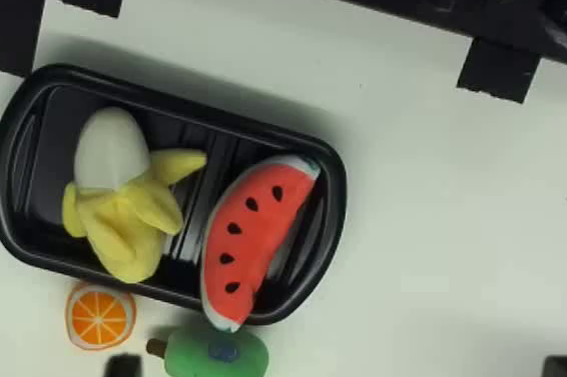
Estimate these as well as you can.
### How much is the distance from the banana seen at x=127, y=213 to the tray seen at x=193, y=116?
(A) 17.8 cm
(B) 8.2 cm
(B)

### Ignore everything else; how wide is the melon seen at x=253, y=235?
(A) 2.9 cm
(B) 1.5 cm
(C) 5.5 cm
(C)

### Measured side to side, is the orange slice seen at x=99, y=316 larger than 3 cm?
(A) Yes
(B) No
(A)

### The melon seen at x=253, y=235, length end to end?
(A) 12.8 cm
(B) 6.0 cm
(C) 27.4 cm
(A)

